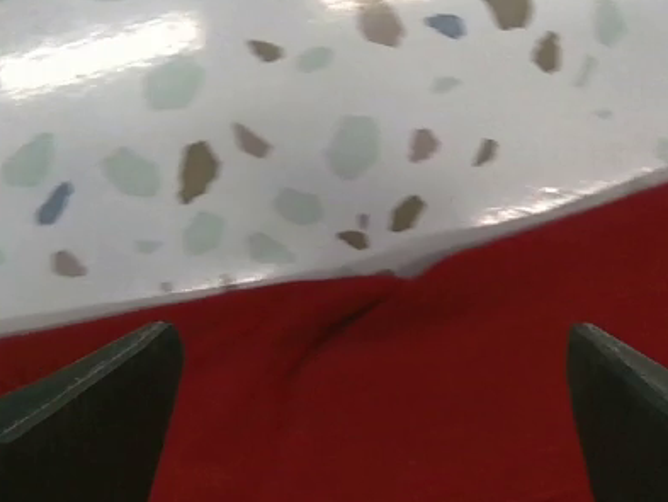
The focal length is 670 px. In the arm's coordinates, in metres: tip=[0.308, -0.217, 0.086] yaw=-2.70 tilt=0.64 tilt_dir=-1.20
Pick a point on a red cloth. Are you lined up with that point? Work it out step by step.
Red cloth: pixel (371, 463)
Where the gripper would land if it went straight down: (367, 256)
Gap right in the image ≈ 0.000 m
Gap up in the image ≈ -0.075 m
Image right, in the arm's axes = (cos(yaw), sin(yaw)) = (cos(-2.70), sin(-2.70)) = (-0.904, -0.427)
Image up, in the arm's axes = (-sin(yaw), cos(yaw)) = (0.427, -0.904)
Move = gap right × image right + gap up × image up = 0.000 × (-0.904, -0.427) + (-0.075) × (0.427, -0.904) = (-0.032, 0.068) m
Target = tip + move = (0.308, -0.217) + (-0.032, 0.068) = (0.276, -0.149) m
Length of the move = √((-0.032)² + 0.068²) = 0.075 m
Lined up (within 0.02 m)? 0.075 ≥ 0.02, so no
